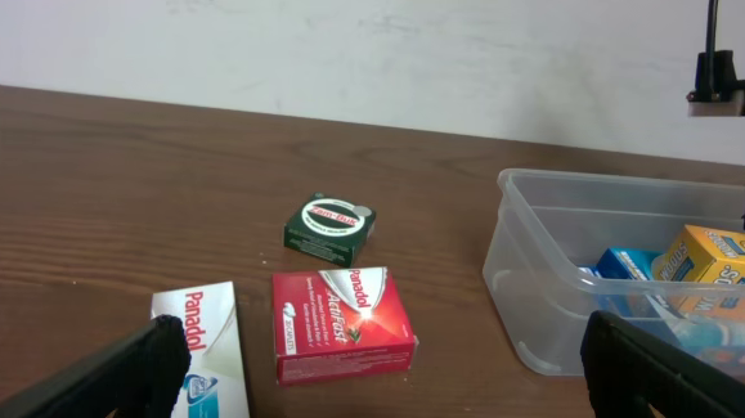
<question>Length of the straight line joining the green box @ column 330, row 227 and the yellow box @ column 713, row 256? Tell me briefly.</question>
<answer>Roughly 290 mm in a straight line.</answer>
<question>Compute the depth of the green box @ column 330, row 227 in camera coordinates. Answer in a sentence.</question>
<answer>The camera is 360 mm from the green box @ column 330, row 227.</answer>
<question>the depth at the yellow box @ column 713, row 256? Answer in a sentence.</question>
<answer>It's roughly 299 mm from the lens.</answer>
<question>The red box @ column 344, row 336 width? Answer in a sentence.</question>
<answer>I'd put it at 85 mm.</answer>
<question>How much jaw opening does the green box @ column 330, row 227 require? Answer in a sentence.</question>
<answer>It measures about 67 mm.</answer>
<question>Give the depth of the red box @ column 344, row 336 relative to the camera. Tell me briefly.</question>
<answer>Roughly 261 mm from the viewpoint.</answer>
